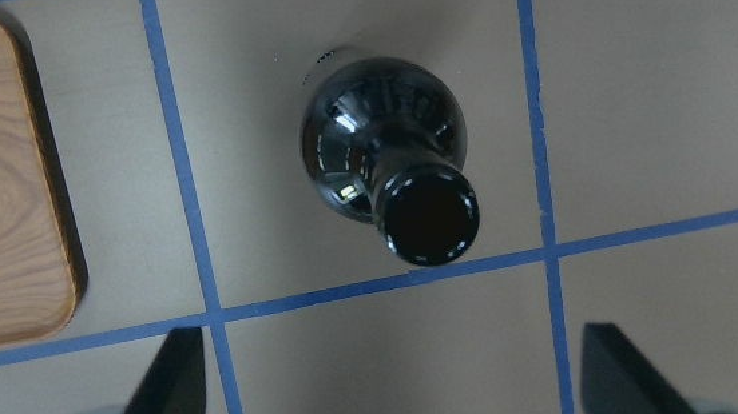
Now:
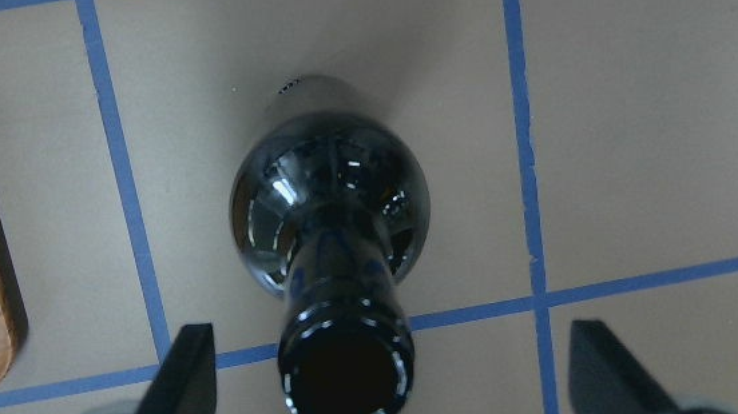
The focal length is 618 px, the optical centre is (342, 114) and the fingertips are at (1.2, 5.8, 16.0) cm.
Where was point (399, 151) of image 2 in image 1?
[440, 90]
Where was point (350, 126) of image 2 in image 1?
[398, 68]
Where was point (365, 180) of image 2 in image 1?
[416, 109]
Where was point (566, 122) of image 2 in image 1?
[572, 88]
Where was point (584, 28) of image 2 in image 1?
[587, 4]
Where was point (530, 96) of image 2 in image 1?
[539, 65]
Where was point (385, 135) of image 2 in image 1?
[429, 76]
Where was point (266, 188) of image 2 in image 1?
[331, 123]
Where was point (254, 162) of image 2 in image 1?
[317, 106]
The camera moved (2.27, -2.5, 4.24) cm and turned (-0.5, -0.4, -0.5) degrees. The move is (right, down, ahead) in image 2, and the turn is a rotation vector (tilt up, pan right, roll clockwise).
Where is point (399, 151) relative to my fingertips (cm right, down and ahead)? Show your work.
In image 1: (440, 90)
Lens distortion: small
With the camera's turn undone = (440, 90) rotated by (0.5, 0.4, 0.5) degrees = (445, 85)
Disparity in y = 85 − 151 = -66 px
Pixels from centre = 85 − 114 = -29 px
Depth = (focal length × move down − pixels from centre × move ahead) ÷ disparity = (618 × (-2.5) − (-29) × 4.24) ÷ (-66) = (-1545 − (-122.96)) ÷ (-66) = -1422.04 ÷ (-66) = 21.5 cm
Right of the camera = (x − centre x) × depth ÷ focal length = (399 − 342) × 21.5 ÷ 618 = 2.0 cm
Down from the camera = (y − centre y) × depth ÷ focal length = (151 − 114) × 21.5 ÷ 618 = 1.3 cm
From the fingertips = (right, down, depth) − fingertips = (2.0, 1.3, 21.5) − (1.2, 5.8, 16.0) = (0.8, -4.5, 5.5) cm
Would closing now pinch that exact spot? no
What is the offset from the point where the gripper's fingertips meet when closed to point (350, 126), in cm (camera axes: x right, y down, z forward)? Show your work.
In image 1: (398, 68)
Lens distortion: small
With the camera's turn undone = (398, 68) rotated by (0.5, 0.4, 0.5) degrees = (403, 63)
Disparity in y = 63 − 126 = -63 px
Pixels from centre = 63 − 114 = -51 px
Depth = (focal length × move down − pixels from centre × move ahead) ÷ disparity = (618 × (-2.5) − (-51) × 4.24) ÷ (-63) = (-1545 − (-216.24)) ÷ (-63) = -1328.76 ÷ (-63) = 21.1 cm
Right of the camera = (x − centre x) × depth ÷ focal length = (350 − 342) × 21.1 ÷ 618 = 0.3 cm
Down from the camera = (y − centre y) × depth ÷ focal length = (126 − 114) × 21.1 ÷ 618 = 0.4 cm
From the fingertips = (right, down, depth) − fingertips = (0.3, 0.4, 21.1) − (1.2, 5.8, 16.0) = (-0.9, -5.4, 5.1) cm
Would closing now pinch that exact spot? no
